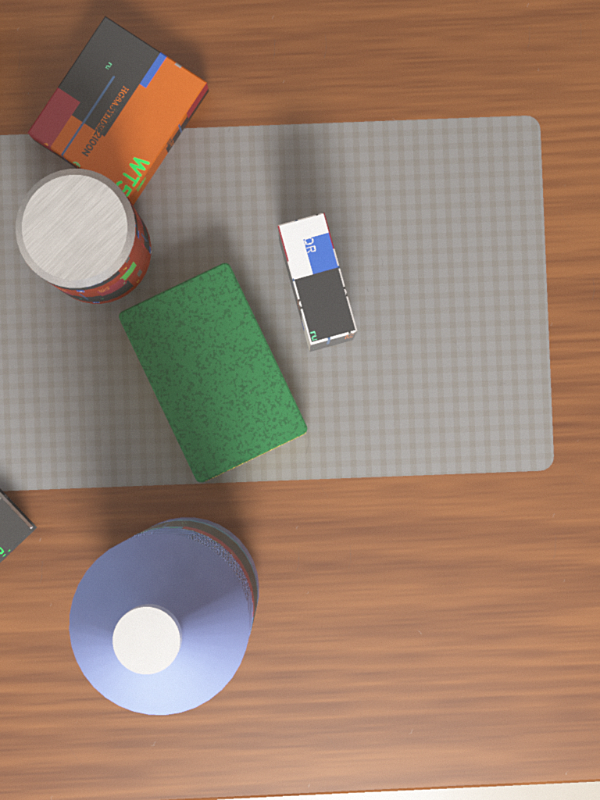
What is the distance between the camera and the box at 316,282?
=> 1077 mm
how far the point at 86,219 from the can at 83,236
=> 10 mm
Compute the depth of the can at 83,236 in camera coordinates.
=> 1043 mm
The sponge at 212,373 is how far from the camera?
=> 1123 mm
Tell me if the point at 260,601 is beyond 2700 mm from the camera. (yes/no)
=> no
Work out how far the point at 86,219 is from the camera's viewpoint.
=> 1043 mm
